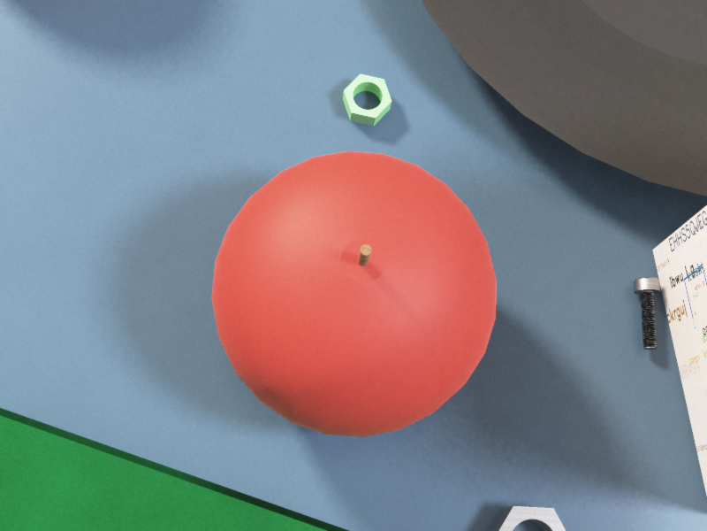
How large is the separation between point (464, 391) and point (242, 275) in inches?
3.41

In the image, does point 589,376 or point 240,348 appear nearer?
point 240,348

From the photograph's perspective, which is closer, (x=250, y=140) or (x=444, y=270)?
(x=444, y=270)

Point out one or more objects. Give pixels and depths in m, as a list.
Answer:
- bolt (648, 308): 0.328 m

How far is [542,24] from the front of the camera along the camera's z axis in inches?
13.48

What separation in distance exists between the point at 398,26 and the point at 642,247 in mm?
102

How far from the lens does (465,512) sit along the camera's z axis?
12.41 inches

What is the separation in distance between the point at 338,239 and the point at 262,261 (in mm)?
19

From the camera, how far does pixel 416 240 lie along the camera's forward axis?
26.5cm

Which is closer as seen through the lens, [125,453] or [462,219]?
[462,219]

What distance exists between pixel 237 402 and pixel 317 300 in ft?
0.234

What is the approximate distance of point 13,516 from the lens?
296 mm

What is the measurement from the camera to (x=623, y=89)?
13.29 inches

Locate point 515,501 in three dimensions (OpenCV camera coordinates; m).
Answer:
(0.046, 0.067, 0.317)

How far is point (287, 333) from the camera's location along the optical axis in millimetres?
262

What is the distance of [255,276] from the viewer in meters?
0.267

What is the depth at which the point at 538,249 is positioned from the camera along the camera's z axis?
33.6 centimetres

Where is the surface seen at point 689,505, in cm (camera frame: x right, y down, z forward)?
(9.6, 6.8, 31.9)
